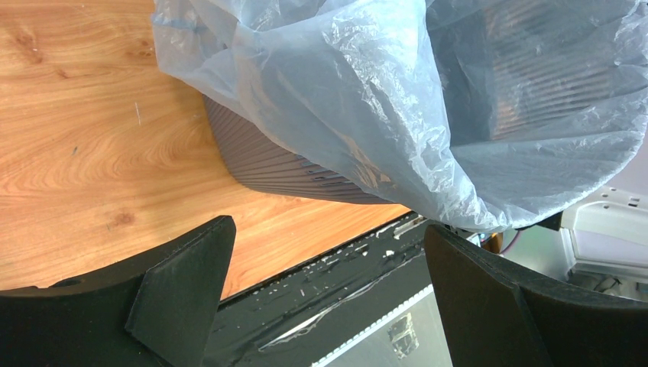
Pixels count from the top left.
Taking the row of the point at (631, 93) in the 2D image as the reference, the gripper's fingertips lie below it.
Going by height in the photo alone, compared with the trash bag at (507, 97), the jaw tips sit lower.
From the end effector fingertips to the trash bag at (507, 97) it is 20.7cm.
